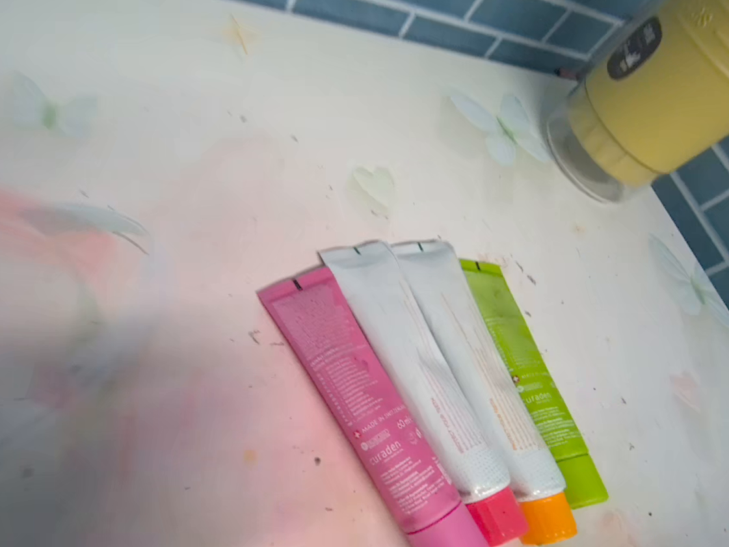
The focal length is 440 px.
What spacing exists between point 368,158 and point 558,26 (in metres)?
0.341

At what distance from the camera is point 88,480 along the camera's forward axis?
5.62 inches

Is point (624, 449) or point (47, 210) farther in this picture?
point (624, 449)

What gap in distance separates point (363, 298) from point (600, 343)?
0.217 meters

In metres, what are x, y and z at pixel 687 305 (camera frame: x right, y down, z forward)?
(0.295, 0.031, 0.462)

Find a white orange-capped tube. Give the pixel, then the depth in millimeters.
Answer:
(475, 374), 243 millimeters

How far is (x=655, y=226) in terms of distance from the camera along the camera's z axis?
509 millimetres

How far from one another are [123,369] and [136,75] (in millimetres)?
168

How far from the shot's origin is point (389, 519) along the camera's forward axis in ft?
0.657

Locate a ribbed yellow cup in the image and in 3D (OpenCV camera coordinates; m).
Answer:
(681, 85), at (0.231, -0.128, 0.384)

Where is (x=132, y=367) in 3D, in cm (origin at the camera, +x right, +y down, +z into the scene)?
(-9.8, 3.7, 16.9)

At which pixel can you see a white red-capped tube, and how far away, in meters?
(411, 368), 0.220 meters

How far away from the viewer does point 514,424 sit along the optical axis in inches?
9.26

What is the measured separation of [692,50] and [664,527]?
12.26 inches

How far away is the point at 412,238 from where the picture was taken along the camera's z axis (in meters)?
0.302

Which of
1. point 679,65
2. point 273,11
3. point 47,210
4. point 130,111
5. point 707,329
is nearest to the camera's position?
point 47,210

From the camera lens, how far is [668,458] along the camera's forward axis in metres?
0.336

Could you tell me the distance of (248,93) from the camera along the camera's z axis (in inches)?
11.25

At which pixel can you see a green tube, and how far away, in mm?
(525,374), 263 mm

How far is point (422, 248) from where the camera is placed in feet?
0.945

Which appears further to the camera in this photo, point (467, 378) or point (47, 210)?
point (467, 378)

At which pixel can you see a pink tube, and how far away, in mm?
[356,395], 203 mm
